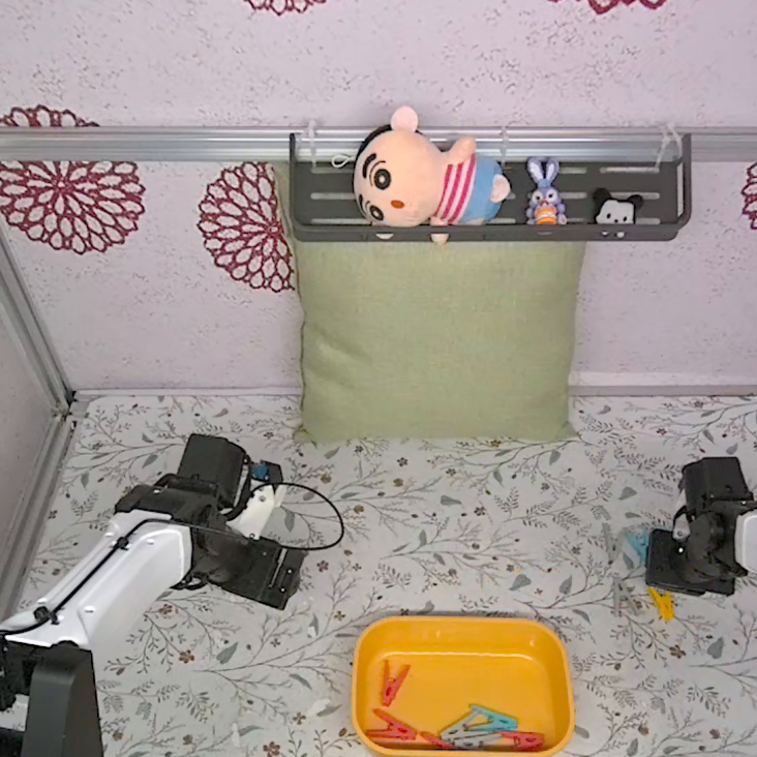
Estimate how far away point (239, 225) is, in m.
1.066
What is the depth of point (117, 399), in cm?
123.9
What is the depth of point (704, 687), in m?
0.925
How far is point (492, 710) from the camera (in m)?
0.900
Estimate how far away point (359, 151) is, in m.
0.891
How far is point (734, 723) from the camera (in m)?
0.904
